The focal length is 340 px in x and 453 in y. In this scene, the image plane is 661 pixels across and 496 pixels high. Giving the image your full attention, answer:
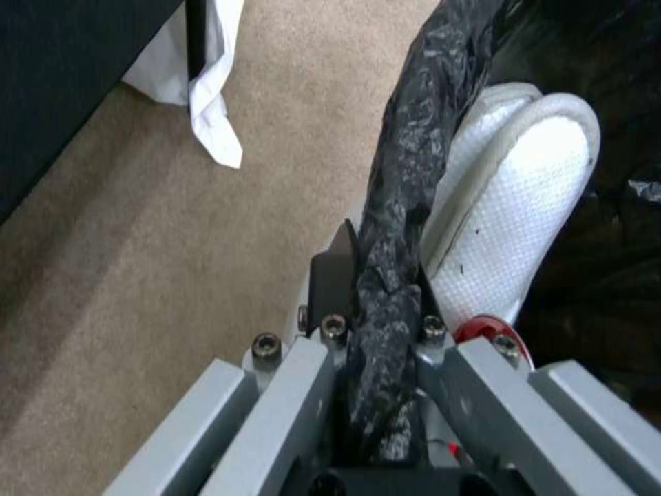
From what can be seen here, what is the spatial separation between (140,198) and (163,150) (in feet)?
0.211

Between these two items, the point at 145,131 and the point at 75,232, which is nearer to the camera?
the point at 75,232

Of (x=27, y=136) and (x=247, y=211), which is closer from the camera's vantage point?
(x=27, y=136)

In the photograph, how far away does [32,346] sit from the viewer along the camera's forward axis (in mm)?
344

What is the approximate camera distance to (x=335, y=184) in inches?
21.60

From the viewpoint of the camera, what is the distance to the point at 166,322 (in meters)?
0.394

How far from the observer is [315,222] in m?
0.511

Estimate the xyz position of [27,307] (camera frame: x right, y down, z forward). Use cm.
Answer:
(-31.9, 4.9, 35.5)

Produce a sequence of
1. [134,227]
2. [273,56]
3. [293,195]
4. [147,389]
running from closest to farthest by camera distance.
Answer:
1. [147,389]
2. [134,227]
3. [293,195]
4. [273,56]

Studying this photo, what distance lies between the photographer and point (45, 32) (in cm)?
19.1

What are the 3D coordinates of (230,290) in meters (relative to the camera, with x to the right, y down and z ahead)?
(-0.127, 0.043, 0.432)

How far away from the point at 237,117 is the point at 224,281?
0.208 metres

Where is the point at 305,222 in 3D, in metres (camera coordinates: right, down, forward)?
(-0.036, -0.026, 0.505)

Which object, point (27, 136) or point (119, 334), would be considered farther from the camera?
point (119, 334)

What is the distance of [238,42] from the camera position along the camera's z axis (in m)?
0.586

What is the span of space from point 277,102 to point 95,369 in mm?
384

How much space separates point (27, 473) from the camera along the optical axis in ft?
1.021

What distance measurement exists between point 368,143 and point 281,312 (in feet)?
0.948

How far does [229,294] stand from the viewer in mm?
430

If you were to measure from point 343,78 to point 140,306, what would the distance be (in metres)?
0.457

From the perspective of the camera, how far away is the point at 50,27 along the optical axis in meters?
0.193

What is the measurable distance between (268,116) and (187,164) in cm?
14.6

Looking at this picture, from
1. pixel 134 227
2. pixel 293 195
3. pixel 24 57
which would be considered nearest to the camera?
pixel 24 57
